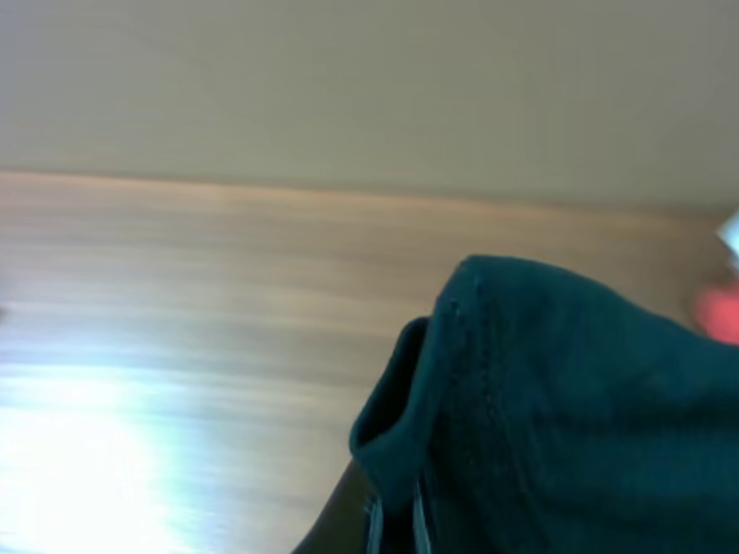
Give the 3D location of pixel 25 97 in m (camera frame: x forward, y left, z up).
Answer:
(0.530, 0.348, 0.182)

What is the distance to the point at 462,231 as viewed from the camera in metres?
0.527

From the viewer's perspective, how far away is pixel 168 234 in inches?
22.04

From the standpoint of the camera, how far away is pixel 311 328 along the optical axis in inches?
18.86

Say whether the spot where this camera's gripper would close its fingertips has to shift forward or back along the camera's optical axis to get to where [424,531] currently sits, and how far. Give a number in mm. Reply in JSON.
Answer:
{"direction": "back", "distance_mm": 35}

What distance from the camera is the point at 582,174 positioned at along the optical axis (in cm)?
49.4

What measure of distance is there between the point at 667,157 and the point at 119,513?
0.569m

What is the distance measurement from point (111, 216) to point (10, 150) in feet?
0.498

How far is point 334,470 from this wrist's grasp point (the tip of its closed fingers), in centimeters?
33.4

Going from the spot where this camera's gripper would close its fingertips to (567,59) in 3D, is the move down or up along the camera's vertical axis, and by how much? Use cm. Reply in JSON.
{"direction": "up", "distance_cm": 21.2}

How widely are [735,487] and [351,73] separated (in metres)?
0.416

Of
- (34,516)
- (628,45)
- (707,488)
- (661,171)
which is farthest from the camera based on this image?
(661,171)

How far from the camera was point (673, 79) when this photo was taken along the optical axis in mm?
390

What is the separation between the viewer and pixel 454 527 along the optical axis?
0.060m

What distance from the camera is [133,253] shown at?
1.804 feet

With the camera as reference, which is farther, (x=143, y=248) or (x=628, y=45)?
(x=143, y=248)

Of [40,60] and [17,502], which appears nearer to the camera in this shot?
[17,502]

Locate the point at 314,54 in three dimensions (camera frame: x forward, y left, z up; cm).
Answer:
(42.9, 4.6, 19.0)

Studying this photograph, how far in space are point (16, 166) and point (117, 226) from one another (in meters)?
0.178

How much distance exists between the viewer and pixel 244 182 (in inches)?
23.16

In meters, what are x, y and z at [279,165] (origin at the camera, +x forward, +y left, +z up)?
(0.556, 0.097, 0.122)

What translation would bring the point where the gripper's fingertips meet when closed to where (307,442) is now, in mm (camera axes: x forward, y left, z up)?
(324, 58, -103)

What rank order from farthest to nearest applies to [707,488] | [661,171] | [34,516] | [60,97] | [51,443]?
[60,97] → [661,171] → [51,443] → [34,516] → [707,488]

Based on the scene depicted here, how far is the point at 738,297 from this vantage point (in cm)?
42.4

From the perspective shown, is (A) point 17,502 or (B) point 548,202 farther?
(B) point 548,202

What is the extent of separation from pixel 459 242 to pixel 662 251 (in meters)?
0.209

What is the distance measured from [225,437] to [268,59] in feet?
1.072
